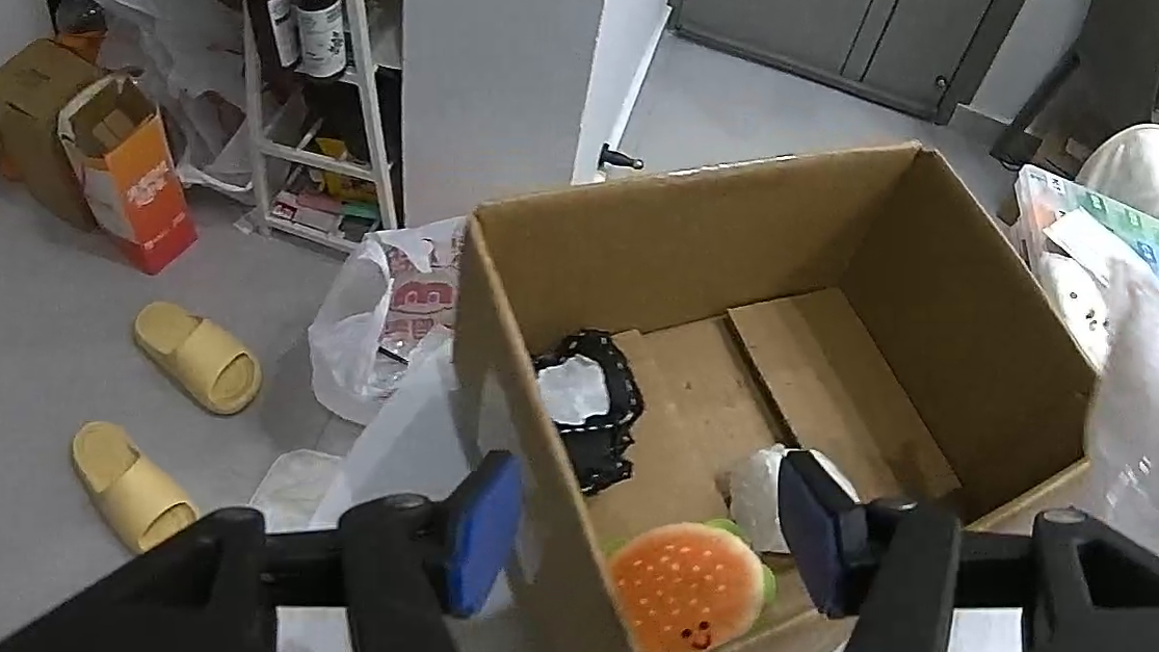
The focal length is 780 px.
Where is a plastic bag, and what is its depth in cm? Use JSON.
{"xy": [391, 300], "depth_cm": 85.1}
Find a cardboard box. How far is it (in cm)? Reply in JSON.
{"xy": [114, 140], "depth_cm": 94.6}
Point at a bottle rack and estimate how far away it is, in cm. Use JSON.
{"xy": [362, 70], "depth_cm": 92.1}
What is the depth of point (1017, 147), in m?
1.762
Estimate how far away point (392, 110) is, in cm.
102.1
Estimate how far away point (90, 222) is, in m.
1.086
